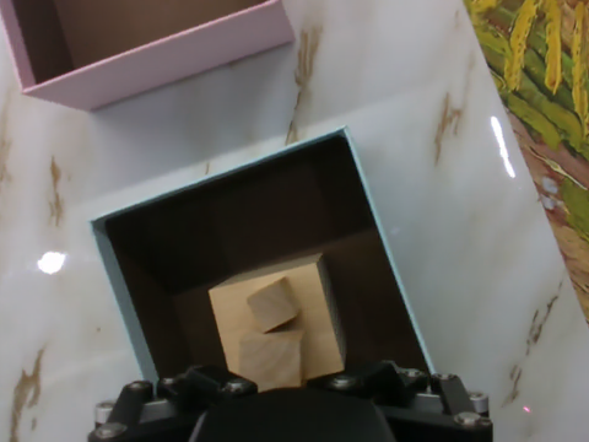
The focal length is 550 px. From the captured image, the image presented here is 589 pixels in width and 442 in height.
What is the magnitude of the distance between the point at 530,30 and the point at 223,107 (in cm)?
19.1

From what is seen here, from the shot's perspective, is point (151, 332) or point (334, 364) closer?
point (334, 364)

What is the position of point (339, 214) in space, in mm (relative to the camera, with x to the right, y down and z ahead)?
(28, -4, 344)

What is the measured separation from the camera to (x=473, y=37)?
13.10 inches

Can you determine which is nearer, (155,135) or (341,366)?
(341,366)

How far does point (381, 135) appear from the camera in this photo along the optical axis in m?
0.34

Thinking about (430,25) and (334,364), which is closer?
(334,364)

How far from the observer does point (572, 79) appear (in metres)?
0.33

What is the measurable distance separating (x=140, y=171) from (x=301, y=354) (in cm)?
16.7

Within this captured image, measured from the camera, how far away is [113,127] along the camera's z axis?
360 mm

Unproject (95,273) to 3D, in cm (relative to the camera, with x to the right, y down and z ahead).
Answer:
(-13.0, 3.4, 36.6)

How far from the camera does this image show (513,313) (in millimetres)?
337

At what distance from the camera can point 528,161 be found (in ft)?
1.09

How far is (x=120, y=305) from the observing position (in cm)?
29.0

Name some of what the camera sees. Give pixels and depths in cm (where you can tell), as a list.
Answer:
- blue box (377,233)
- block (271,325): 27.6 cm

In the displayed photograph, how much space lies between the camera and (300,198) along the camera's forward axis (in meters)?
0.35

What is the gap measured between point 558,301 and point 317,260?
0.15 m

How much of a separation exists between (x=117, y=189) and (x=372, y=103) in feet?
0.57
